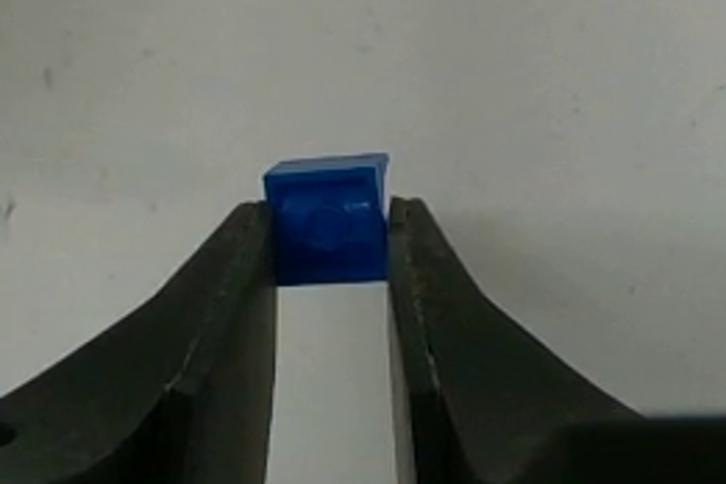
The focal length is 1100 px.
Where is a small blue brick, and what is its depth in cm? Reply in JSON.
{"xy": [326, 210], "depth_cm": 14.5}
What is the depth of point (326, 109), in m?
0.23
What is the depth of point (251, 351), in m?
0.11
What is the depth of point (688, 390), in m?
0.20
